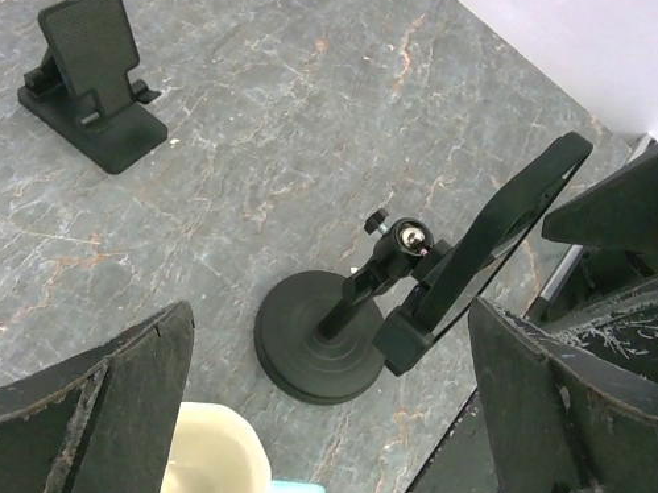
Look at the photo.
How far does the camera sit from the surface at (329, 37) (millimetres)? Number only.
615
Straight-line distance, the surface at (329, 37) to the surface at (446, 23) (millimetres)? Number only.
196
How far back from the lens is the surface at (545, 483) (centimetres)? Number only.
9.2
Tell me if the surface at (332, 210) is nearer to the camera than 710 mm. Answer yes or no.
yes
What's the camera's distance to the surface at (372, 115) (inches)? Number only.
22.6
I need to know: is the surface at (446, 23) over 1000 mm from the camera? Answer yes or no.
no
